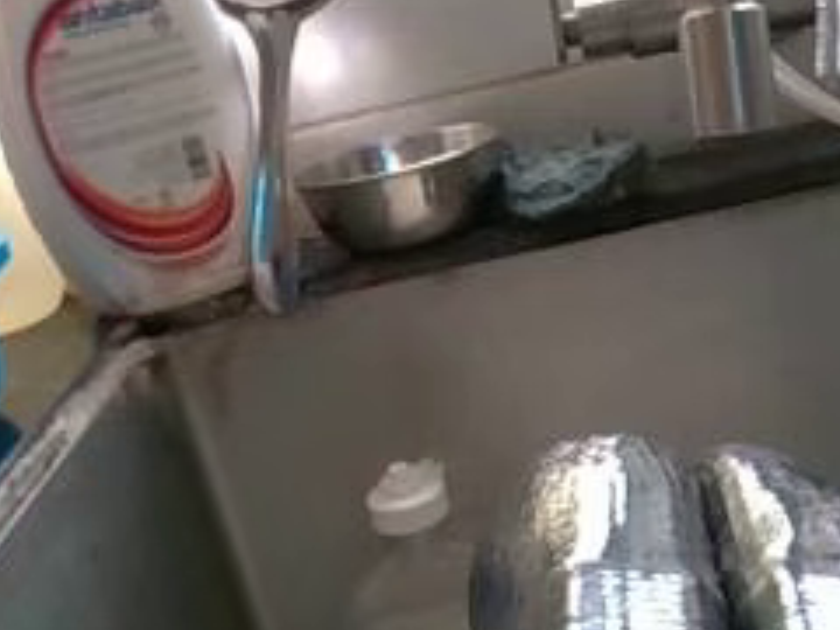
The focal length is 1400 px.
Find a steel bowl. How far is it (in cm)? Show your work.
Location: (390, 194)
Endpoints: (314, 211), (499, 171)
Apparent size = √((499 - 314)² + (211 - 171)²) = 189 px
True size ≈ 7.4 cm
Distance = focal length · true size / apparent size = 1400 · 7.4 / 189 = 54.8 cm
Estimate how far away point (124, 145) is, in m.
0.52
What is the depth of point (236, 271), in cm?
54.1
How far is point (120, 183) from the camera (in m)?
0.53
